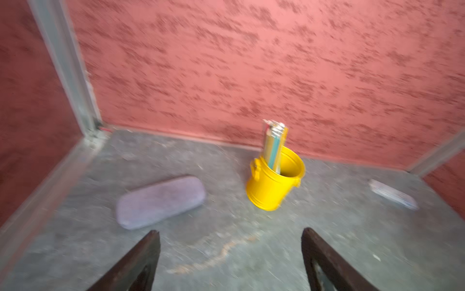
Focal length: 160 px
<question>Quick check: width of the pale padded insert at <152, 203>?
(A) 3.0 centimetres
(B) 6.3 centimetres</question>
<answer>B</answer>
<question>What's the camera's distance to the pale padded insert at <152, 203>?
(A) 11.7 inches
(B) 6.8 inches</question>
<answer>A</answer>
